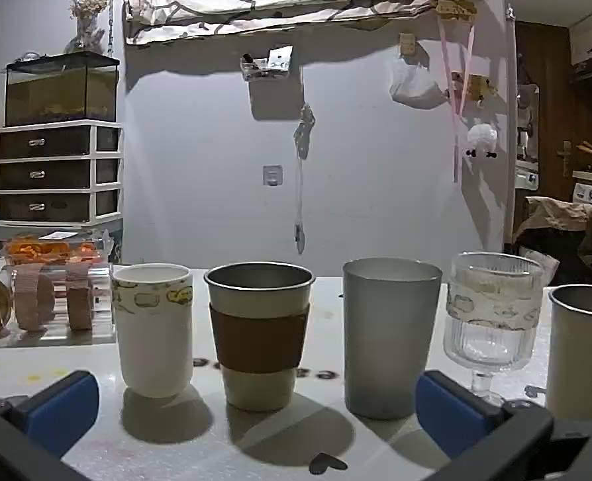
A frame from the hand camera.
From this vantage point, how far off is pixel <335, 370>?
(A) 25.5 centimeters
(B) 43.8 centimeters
(B)

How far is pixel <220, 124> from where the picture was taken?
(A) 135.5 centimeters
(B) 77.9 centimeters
(A)

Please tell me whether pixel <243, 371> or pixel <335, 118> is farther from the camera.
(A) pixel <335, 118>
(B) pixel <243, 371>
(A)

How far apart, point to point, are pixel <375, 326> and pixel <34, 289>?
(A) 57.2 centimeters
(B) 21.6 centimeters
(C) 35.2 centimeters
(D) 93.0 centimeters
(C)

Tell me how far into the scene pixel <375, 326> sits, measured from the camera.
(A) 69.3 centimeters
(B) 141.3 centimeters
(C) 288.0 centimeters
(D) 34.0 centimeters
(D)

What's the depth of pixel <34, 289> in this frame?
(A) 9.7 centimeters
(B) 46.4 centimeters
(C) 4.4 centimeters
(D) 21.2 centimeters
(B)

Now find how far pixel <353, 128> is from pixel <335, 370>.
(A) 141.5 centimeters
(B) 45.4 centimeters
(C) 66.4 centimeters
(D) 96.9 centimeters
(D)

